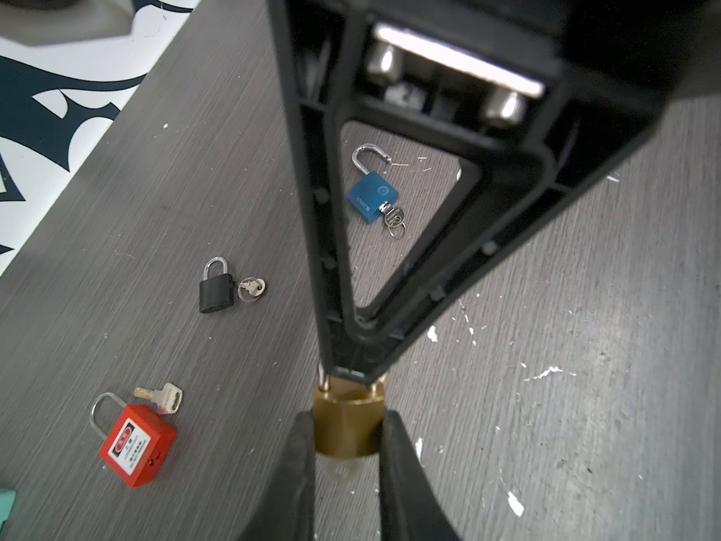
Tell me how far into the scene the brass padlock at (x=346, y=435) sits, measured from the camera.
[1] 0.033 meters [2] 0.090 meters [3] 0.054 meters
[2] 0.090 meters
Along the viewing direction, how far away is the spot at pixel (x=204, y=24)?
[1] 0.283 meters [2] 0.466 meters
[2] 0.466 meters
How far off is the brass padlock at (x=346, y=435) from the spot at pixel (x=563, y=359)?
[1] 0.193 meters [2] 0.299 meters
[1] 0.193 meters
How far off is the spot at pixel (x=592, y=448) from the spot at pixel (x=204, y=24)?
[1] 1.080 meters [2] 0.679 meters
[2] 0.679 meters
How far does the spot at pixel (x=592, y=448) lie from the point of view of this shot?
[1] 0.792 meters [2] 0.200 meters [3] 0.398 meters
[2] 0.200 meters
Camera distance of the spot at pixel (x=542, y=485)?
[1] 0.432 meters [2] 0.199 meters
[2] 0.199 meters
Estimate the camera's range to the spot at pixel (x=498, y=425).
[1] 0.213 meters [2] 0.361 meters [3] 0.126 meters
[1] 0.213 meters
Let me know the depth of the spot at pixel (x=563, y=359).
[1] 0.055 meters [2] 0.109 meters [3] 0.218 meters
[3] 0.218 meters
